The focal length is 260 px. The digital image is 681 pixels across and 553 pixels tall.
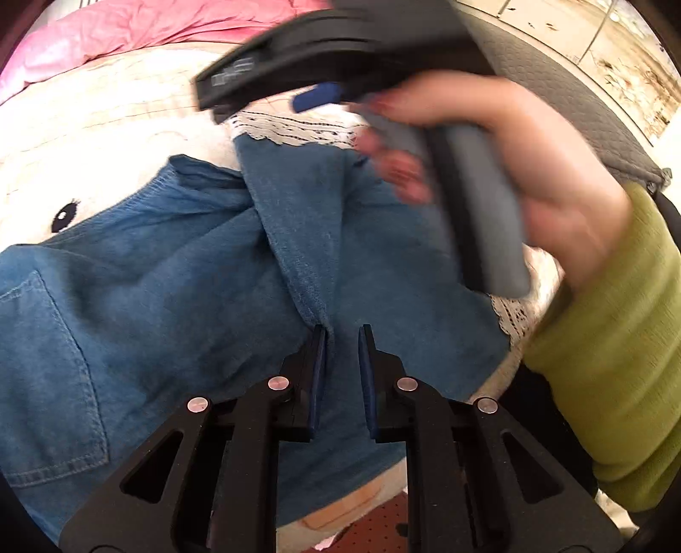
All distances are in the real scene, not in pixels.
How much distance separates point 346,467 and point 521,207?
0.144 metres

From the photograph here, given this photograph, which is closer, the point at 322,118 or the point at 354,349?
the point at 354,349

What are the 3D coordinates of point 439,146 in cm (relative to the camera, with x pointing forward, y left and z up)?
(9.0, -4.0, 4.9)

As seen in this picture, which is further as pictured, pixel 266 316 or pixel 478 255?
pixel 266 316

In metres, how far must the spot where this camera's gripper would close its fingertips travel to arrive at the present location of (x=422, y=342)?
0.059

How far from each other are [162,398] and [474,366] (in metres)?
0.194

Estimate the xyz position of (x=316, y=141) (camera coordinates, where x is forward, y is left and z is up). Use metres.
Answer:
(0.252, 0.024, 0.137)

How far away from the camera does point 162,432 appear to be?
0.155 ft

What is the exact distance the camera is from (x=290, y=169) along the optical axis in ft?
0.626

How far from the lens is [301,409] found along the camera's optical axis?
67 millimetres

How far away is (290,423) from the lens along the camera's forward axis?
62 mm

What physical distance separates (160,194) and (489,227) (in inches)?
6.86

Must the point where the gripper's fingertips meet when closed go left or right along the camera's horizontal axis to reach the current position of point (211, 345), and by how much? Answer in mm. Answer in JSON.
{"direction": "left", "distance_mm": 60}

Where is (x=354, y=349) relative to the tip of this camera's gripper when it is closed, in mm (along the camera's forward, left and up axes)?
(6, -8, -7)

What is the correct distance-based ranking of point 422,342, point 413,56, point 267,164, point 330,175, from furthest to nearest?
point 330,175
point 267,164
point 422,342
point 413,56

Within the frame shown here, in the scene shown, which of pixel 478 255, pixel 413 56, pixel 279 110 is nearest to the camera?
pixel 413 56

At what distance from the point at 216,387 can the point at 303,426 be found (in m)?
0.062

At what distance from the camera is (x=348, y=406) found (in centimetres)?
11.9

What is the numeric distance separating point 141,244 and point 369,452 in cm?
16.5

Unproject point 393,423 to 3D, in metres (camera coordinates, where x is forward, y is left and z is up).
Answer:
(0.062, -0.015, -0.042)

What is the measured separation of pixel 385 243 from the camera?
18.6 centimetres

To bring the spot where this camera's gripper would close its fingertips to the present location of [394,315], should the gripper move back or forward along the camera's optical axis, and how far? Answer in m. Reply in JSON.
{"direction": "forward", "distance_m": 0.027}

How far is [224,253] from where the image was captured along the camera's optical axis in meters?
0.133

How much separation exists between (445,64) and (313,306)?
0.129 m

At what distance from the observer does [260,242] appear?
5.81 inches

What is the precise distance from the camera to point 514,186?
8.3cm

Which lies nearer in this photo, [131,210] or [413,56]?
[413,56]
